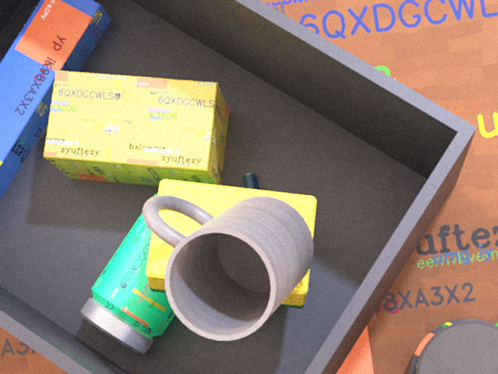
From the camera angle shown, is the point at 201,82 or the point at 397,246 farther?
the point at 201,82

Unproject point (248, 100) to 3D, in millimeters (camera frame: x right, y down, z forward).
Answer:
(0, -68, 892)

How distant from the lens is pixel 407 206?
0.862 m

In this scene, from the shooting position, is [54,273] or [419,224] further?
[54,273]

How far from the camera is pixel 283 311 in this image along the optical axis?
2.807ft

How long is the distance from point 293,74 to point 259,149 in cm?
8.6

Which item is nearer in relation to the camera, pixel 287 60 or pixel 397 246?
pixel 397 246

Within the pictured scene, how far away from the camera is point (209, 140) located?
31.91 inches

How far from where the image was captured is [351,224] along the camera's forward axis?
0.864 meters

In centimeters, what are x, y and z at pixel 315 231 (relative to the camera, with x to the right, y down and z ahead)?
(5.0, 3.3, 86.5)

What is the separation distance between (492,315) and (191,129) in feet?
0.853

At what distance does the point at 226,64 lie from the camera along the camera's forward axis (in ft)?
2.951

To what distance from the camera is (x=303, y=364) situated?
84.6 centimetres

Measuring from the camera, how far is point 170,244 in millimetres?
673

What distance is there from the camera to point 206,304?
0.698 metres

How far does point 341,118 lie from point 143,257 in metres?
0.180

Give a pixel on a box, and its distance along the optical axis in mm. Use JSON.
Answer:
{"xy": [136, 128], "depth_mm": 818}

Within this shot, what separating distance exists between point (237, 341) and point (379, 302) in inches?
4.36
